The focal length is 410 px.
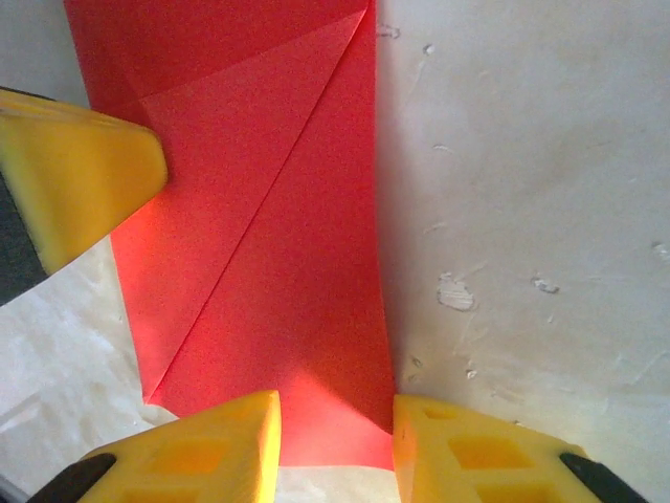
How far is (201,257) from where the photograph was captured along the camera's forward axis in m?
0.116

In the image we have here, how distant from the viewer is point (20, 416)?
21.7 cm

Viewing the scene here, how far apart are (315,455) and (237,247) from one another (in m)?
0.058

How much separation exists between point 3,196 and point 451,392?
99 mm

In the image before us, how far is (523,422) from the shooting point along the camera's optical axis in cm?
7.8

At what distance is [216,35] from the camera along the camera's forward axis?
98 millimetres

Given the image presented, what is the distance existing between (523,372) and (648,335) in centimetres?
2.1

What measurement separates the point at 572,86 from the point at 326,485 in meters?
0.107

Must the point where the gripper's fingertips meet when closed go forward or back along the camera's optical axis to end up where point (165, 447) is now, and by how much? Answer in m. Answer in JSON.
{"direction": "back", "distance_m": 0.025}

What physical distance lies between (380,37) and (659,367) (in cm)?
7.4

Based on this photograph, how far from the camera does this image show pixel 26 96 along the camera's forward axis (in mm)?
107

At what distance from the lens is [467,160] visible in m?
0.074

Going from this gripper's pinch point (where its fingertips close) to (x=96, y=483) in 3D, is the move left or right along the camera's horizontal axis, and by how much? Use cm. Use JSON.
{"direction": "left", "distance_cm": 3.4}

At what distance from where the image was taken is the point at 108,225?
0.327 feet

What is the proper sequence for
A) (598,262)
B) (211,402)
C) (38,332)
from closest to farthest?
(598,262), (211,402), (38,332)

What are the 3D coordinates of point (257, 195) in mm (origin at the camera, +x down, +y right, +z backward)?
(-15, -19, -100)

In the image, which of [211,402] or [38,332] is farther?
[38,332]

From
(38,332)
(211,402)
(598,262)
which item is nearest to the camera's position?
(598,262)

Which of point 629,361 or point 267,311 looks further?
point 267,311

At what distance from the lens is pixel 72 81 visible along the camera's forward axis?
13.2 cm

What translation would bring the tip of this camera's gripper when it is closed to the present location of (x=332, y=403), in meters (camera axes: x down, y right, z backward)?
(0.001, -0.001, -0.008)

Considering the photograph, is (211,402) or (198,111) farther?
(211,402)

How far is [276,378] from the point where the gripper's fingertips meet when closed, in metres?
0.023

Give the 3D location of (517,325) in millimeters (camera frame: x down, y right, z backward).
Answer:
(13, 33, -75)

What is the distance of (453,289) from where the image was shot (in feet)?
0.263

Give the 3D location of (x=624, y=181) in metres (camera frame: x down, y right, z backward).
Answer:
(-0.011, 0.044, -0.063)

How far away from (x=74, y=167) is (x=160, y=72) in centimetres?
3.7
